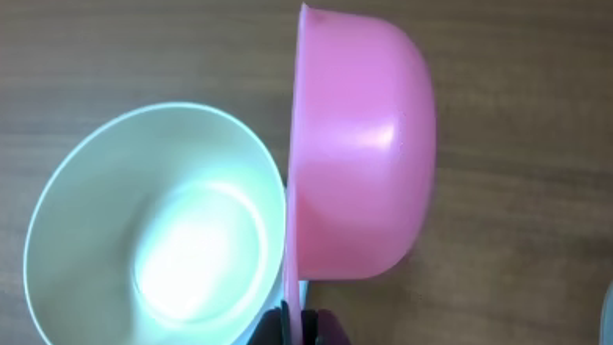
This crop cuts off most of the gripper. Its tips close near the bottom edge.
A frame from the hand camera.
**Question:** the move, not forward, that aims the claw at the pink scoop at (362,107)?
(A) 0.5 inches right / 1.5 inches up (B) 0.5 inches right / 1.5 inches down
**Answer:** (A) 0.5 inches right / 1.5 inches up

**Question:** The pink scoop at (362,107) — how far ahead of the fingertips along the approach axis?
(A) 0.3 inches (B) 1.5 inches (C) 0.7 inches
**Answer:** (C) 0.7 inches

